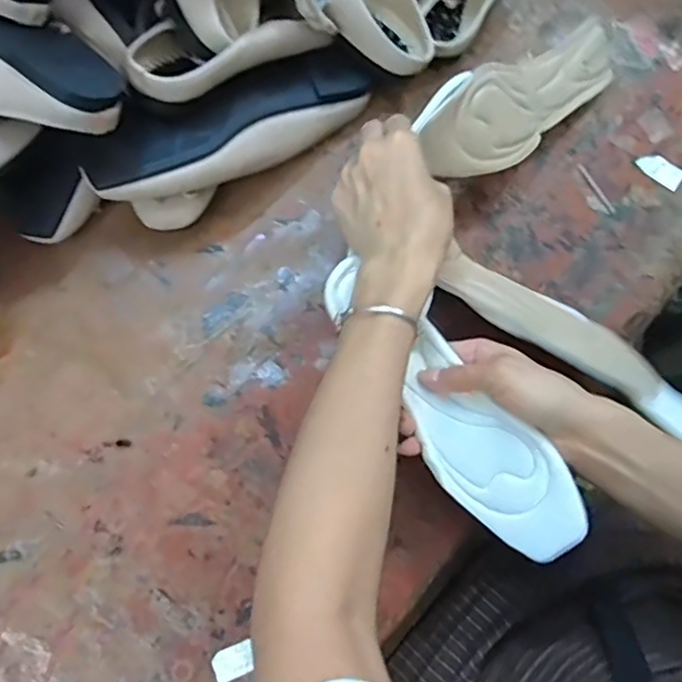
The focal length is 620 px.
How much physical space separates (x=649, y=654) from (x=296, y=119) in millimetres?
471

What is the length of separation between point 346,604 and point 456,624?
0.264 meters

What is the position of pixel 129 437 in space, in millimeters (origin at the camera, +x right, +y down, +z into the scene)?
(-161, 74, 470)

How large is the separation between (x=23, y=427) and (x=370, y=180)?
319mm

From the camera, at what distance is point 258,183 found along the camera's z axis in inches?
20.49

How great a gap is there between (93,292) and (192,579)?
23.7cm

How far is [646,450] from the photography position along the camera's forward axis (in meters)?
0.390

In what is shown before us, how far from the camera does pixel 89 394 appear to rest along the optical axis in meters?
0.477

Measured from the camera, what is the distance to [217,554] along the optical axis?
0.457m

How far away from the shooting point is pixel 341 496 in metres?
0.318

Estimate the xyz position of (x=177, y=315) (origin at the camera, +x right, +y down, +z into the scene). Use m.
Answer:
(-0.132, -0.021, 0.494)

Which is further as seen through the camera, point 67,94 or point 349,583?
point 67,94

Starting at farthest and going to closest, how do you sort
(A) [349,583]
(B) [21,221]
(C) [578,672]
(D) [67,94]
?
(B) [21,221] > (C) [578,672] > (D) [67,94] > (A) [349,583]

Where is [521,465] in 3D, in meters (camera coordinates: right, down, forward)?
(0.120, 0.082, 0.408)

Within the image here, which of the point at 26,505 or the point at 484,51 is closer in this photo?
the point at 26,505

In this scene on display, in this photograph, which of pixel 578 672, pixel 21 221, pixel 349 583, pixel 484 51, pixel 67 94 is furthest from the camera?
pixel 484 51

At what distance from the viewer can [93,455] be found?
0.467m

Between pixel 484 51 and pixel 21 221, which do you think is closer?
pixel 21 221

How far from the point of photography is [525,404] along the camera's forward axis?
1.282 feet

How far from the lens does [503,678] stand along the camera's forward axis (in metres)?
0.464

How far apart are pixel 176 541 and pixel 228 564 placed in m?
0.043

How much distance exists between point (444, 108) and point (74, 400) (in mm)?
354

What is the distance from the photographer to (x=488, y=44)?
0.551 m
